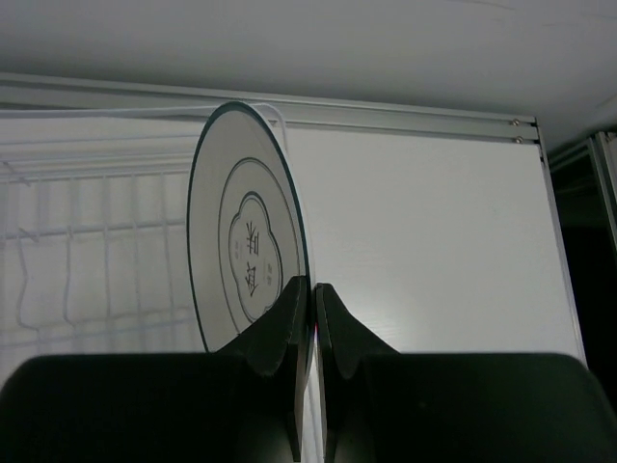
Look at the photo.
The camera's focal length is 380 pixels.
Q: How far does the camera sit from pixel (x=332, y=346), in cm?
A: Pixel (x=332, y=346) sits about 8.5cm away.
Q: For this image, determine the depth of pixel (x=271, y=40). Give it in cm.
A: Roughly 43.3cm.
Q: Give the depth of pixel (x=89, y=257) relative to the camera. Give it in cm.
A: The depth is 40.6cm.
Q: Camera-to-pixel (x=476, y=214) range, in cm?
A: Roughly 51.8cm from the viewpoint.
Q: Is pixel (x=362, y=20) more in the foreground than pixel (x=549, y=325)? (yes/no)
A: yes
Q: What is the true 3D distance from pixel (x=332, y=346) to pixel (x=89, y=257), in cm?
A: Just about 40.6cm.
